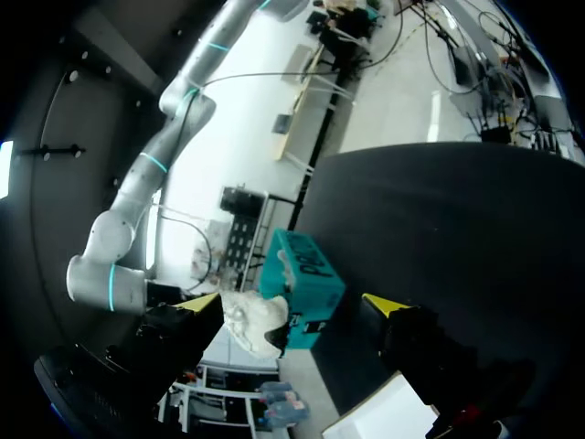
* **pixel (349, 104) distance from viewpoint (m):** 2.49
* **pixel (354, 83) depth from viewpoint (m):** 2.43
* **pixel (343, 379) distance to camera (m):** 0.38
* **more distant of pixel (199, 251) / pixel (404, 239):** pixel (199, 251)
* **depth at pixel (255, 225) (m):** 2.89
